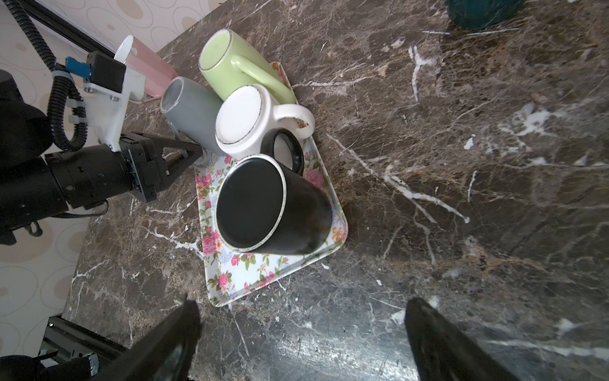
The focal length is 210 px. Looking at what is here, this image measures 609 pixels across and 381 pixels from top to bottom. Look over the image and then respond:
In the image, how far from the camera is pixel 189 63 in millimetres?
529

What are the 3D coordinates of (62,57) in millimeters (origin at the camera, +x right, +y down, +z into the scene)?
(-709, -361, 623)

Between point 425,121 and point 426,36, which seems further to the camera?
point 426,36

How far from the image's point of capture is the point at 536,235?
0.531ft

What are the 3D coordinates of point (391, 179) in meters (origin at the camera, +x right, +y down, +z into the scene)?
(0.091, -0.009, 0.223)

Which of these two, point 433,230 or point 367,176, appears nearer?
point 433,230

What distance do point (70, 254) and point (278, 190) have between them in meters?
0.77

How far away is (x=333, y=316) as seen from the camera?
0.22 metres

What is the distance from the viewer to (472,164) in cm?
19.3

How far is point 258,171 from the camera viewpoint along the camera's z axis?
183mm

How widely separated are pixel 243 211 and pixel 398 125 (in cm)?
18.5

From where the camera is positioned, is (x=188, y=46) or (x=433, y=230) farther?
(x=188, y=46)

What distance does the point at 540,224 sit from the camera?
162 mm

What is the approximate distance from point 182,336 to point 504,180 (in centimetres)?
24.4

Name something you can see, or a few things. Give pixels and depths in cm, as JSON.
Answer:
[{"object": "grey mug", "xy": [193, 112], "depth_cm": 29.0}, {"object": "floral tray", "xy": [231, 274], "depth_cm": 29.2}]

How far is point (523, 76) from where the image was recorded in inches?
7.52

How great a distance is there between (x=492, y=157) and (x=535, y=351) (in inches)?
5.42

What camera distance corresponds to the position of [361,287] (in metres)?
0.21
